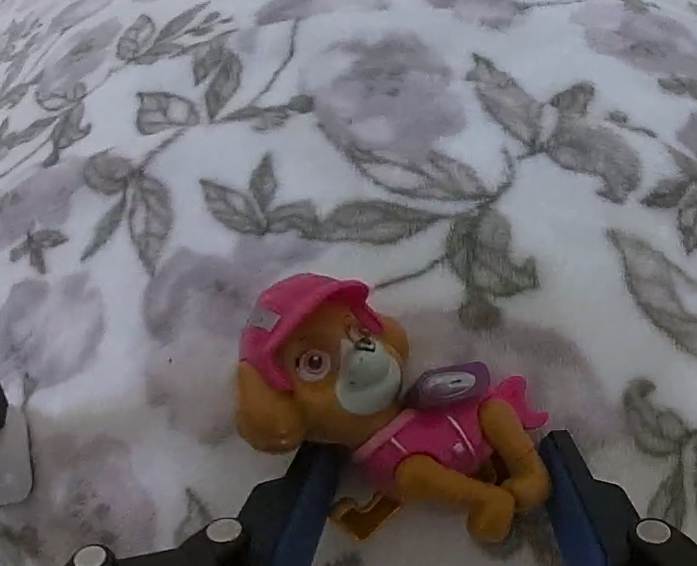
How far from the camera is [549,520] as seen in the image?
0.341 ft

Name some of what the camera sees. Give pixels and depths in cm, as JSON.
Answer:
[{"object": "toy dog", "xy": [379, 412], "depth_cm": 9.9}, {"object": "blanket", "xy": [425, 142], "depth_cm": 15.8}]

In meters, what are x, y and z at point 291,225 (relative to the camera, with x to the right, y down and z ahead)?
(-0.018, -0.019, 0.152)

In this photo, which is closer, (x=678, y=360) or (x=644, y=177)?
(x=678, y=360)

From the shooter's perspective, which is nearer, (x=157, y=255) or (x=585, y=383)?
(x=585, y=383)

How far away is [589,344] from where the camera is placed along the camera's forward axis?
12.1 centimetres

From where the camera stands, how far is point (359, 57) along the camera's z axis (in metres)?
0.18

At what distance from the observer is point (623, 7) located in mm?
184

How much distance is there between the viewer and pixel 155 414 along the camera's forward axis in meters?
0.13

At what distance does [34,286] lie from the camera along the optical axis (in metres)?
0.16

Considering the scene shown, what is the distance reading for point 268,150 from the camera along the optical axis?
6.55 inches

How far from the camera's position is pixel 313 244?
0.484 ft

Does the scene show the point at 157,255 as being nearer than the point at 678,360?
No

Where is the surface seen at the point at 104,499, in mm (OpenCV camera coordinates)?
(-80, 65, 124)

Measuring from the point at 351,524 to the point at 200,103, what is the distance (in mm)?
170

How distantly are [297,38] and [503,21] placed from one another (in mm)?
92

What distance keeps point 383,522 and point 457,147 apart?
120mm

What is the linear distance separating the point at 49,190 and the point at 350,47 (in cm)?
14.7
